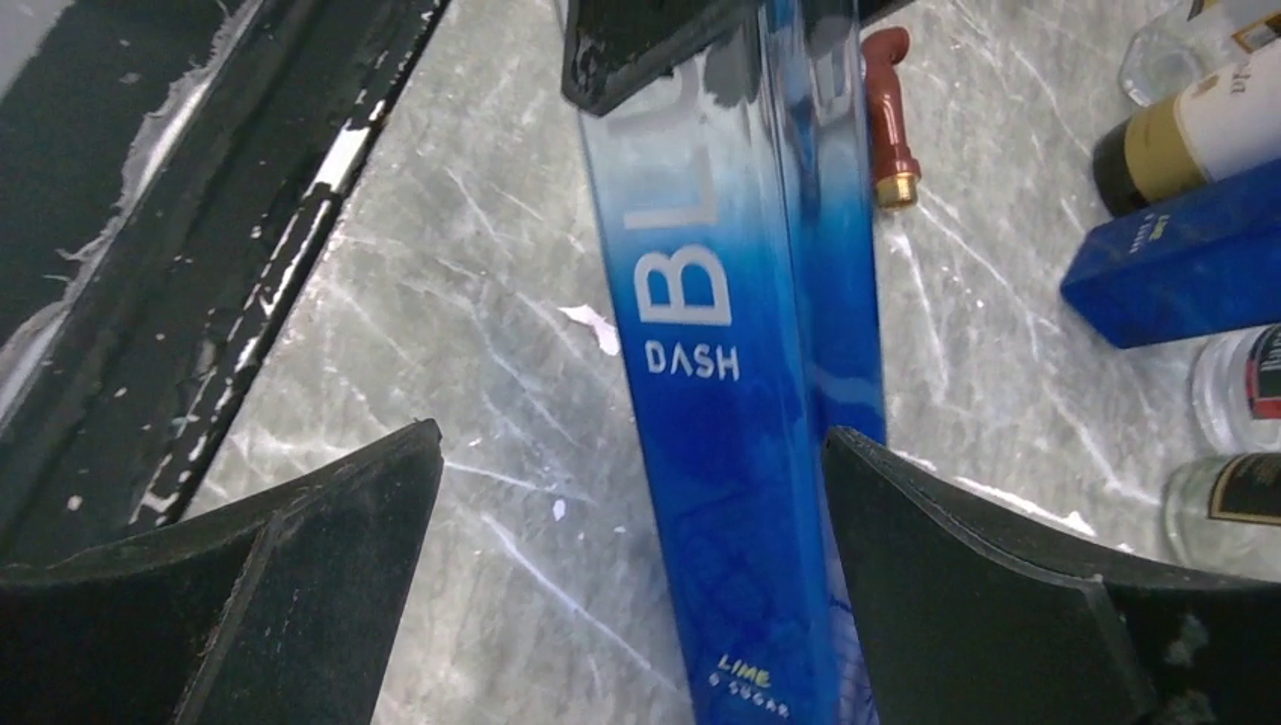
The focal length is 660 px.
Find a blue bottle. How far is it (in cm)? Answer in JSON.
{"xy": [1171, 278], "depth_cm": 34.3}
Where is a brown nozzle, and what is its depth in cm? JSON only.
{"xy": [896, 169], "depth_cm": 34.2}
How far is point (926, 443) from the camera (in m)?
0.349
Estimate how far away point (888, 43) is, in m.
0.357
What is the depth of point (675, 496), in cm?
19.5
